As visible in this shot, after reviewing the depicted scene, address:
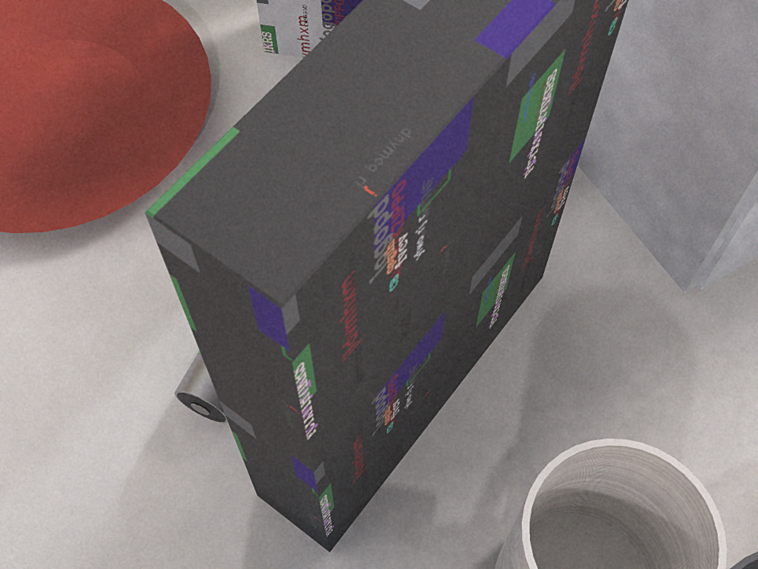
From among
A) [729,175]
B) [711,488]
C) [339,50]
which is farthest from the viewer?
[711,488]

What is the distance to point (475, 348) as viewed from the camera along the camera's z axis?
1.723ft

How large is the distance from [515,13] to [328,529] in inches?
10.63

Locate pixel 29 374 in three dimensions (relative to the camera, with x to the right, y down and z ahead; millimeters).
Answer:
(-198, 51, 550)

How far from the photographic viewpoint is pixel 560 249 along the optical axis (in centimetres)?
58.8

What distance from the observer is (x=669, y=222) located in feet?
1.815

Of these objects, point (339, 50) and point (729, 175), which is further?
point (729, 175)

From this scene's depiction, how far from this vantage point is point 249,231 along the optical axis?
10.42 inches

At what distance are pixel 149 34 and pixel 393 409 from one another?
0.351 metres

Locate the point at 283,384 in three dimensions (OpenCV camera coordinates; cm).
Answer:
(-3.1, 3.2, 31.1)

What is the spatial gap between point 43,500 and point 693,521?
329 mm

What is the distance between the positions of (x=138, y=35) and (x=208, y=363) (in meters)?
0.371

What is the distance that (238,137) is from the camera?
0.917 ft

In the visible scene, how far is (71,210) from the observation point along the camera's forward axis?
584 mm

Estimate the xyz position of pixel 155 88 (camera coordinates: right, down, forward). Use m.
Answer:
(-0.147, -0.129, 0.639)

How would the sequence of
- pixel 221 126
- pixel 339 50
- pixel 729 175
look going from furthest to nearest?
pixel 221 126 > pixel 729 175 > pixel 339 50

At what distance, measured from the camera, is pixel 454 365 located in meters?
0.501

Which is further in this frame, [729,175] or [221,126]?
[221,126]

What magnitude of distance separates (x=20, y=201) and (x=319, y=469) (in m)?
0.310

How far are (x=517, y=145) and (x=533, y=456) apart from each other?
0.732 ft

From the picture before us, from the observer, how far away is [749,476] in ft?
1.712

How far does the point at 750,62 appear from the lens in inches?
17.05
